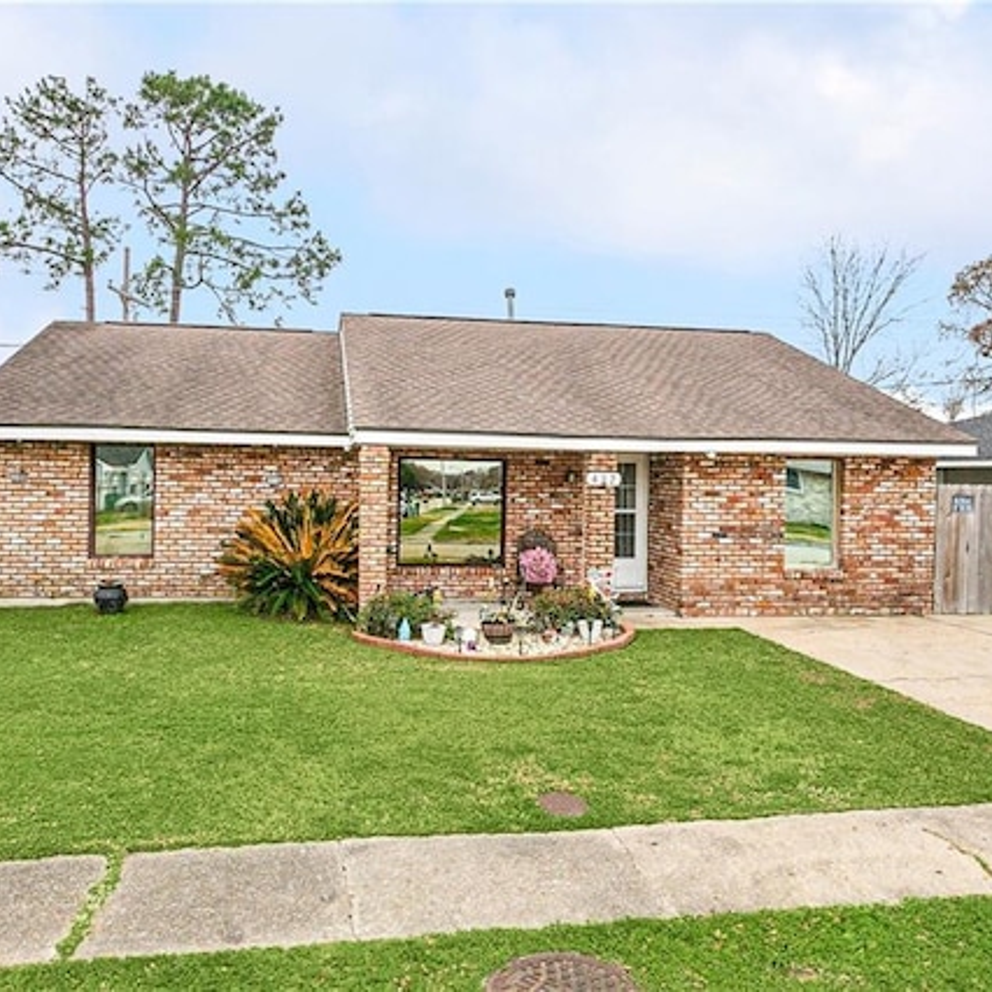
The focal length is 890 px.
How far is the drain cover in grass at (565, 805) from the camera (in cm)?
509.0
